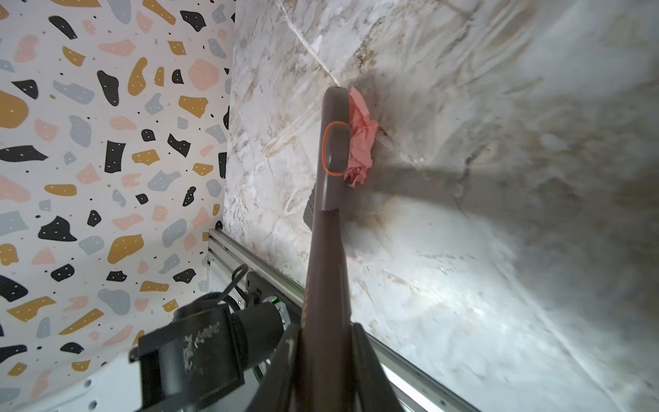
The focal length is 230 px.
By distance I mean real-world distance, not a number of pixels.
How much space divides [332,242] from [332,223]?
0.060 ft

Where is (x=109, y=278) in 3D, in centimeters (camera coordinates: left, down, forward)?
(40.5, 13.1, 43.6)

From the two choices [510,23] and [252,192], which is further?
[252,192]

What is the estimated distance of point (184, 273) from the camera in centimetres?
52.1

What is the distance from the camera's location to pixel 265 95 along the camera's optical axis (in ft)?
1.180

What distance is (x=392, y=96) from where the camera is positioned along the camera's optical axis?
204mm

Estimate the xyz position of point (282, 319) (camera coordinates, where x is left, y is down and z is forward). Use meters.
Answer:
(0.052, 0.136, 0.291)

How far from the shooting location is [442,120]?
0.570ft

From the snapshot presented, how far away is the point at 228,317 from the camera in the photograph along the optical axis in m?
0.248

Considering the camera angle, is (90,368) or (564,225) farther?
(90,368)

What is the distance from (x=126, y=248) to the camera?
0.446 metres

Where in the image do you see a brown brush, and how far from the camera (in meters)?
(333, 149), 0.139 meters

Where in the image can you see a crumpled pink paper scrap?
(359,142)

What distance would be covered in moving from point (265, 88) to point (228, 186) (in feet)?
0.656

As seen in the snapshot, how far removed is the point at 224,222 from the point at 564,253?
0.493 m

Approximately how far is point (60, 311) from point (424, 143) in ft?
2.028

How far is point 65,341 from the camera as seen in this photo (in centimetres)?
40.9

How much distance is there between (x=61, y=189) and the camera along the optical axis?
378mm
